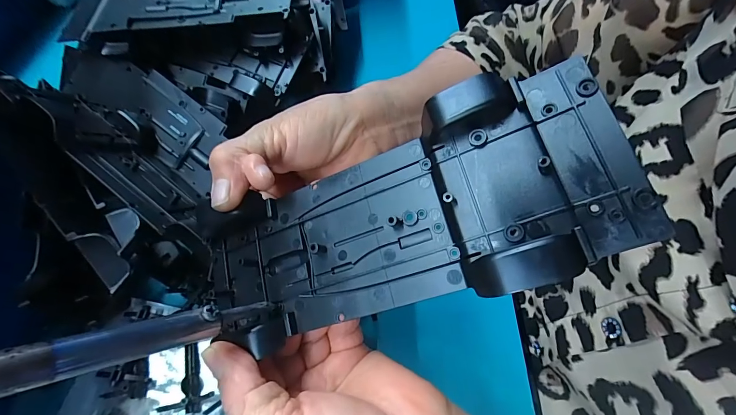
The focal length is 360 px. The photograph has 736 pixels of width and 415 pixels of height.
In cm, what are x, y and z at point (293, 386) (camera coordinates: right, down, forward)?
(-3.7, 8.8, 17.8)

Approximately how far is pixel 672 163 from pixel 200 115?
32.0 centimetres

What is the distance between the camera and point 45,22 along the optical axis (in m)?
0.46

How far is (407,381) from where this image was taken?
0.544 feet

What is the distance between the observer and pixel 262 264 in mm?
183

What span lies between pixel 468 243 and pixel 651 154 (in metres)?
0.13

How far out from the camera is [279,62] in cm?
31.4

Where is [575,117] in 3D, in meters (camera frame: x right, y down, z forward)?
(0.076, -0.033, 0.132)

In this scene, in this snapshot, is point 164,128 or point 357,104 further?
point 164,128

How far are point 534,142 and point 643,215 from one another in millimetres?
42

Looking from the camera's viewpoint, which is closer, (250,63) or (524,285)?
(524,285)

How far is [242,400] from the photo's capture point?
0.467 ft

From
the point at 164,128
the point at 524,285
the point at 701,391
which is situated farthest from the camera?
the point at 164,128

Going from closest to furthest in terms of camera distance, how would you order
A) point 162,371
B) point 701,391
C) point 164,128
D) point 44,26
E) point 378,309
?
point 378,309 < point 701,391 < point 162,371 < point 164,128 < point 44,26

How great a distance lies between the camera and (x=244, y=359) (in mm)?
152

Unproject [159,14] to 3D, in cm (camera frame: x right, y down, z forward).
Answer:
(-17.3, -16.0, 29.8)

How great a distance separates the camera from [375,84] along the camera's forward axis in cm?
22.4

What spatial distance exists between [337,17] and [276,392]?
355 mm

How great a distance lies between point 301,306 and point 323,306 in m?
0.01

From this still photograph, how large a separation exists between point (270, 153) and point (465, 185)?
9.9 centimetres

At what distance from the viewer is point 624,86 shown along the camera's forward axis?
0.841 ft

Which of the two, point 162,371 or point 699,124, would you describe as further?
point 162,371

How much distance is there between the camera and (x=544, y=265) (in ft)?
0.38
